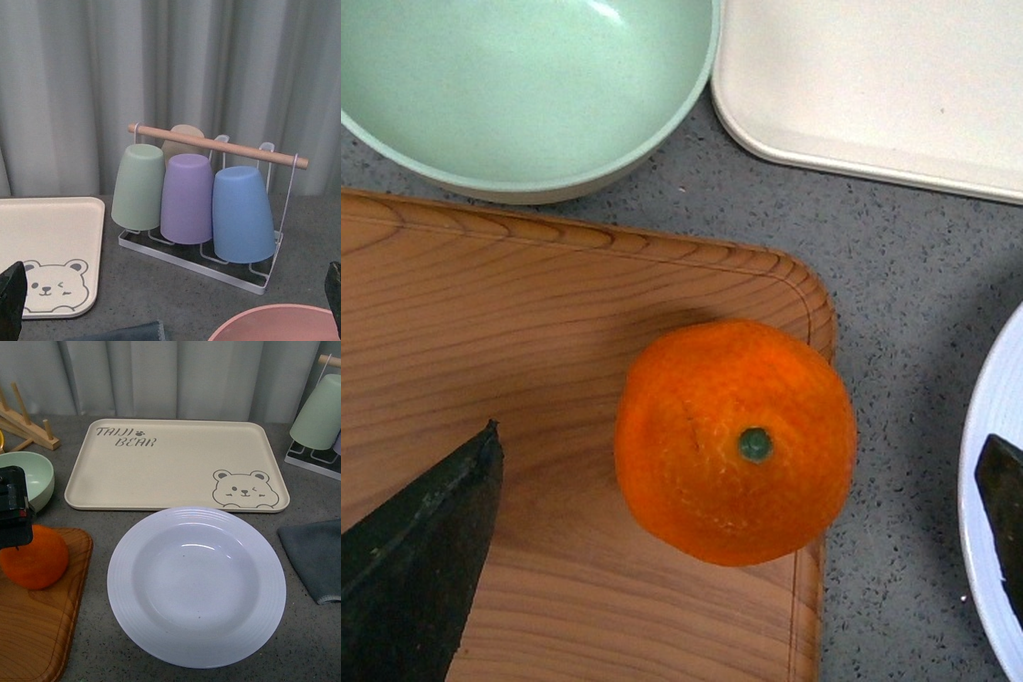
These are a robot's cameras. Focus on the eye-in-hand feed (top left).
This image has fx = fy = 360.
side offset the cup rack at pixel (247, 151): Right by 131 millimetres.
